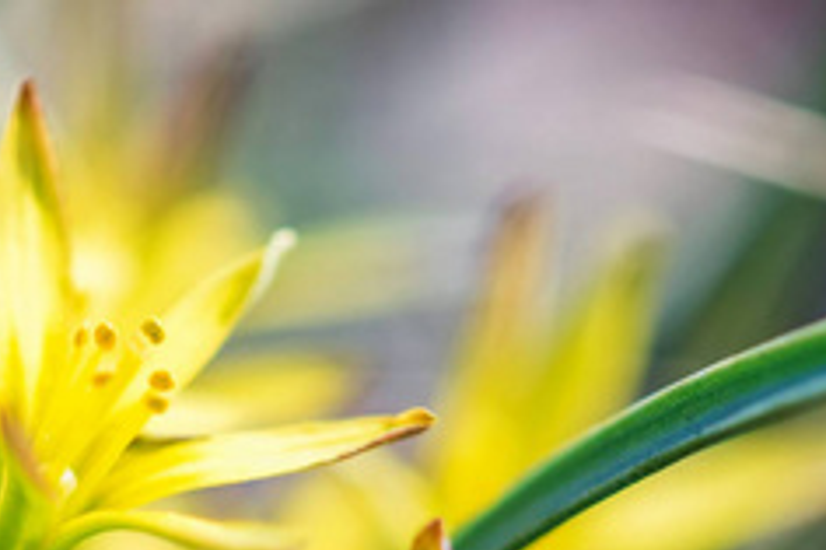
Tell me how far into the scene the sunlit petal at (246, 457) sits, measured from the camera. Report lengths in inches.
Close to 4.0 inches.
